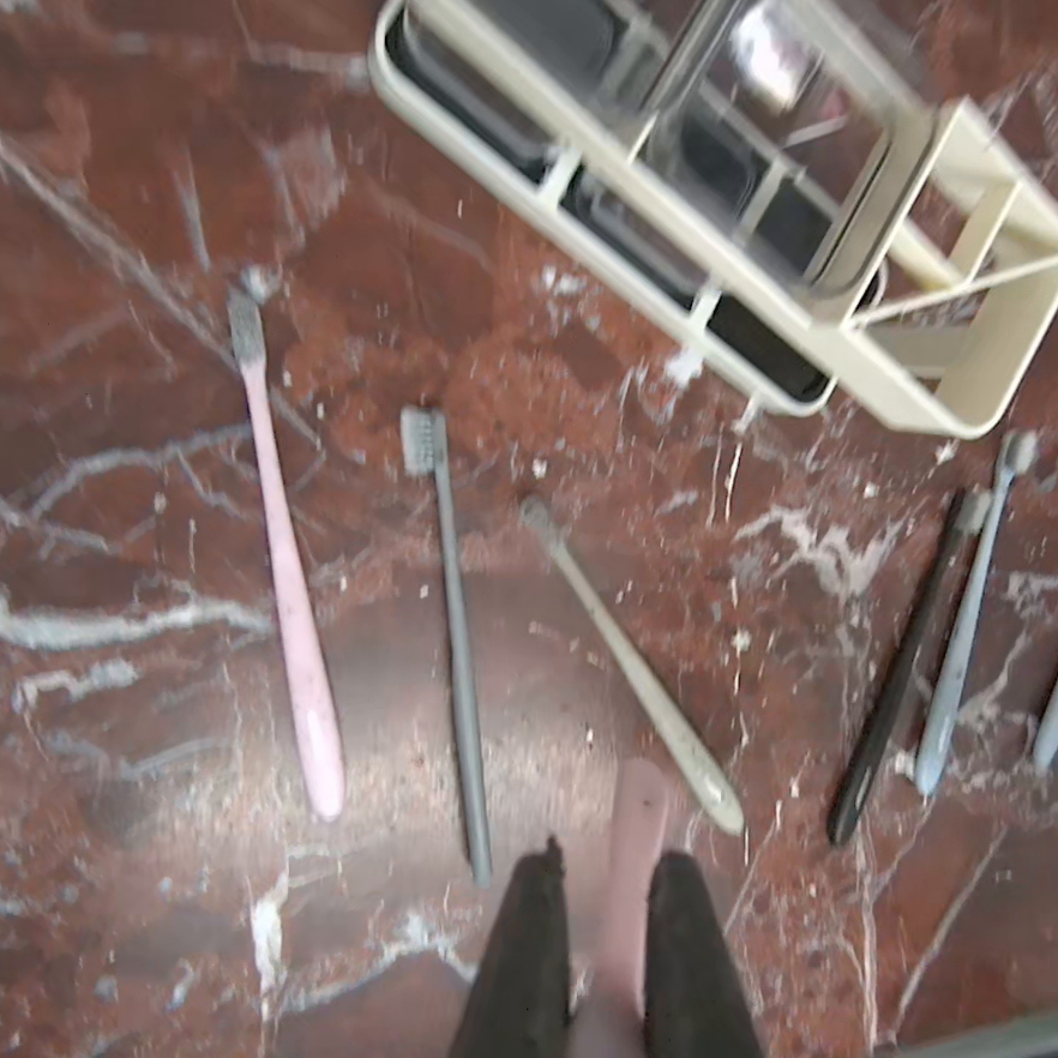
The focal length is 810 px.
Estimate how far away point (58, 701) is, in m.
0.275
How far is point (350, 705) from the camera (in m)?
0.312
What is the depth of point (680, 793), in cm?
37.5
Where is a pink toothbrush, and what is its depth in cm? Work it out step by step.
Position in the image: (299, 636)
Opposite edges: (244, 292), (331, 819)
Apparent size = √((331 - 244)² + (819 - 292)²) = 534 px
Actual size ≈ 18.6 cm
Depth = focal length · actual size / apparent size = 810 · 18.6 / 534 = 28.2 cm
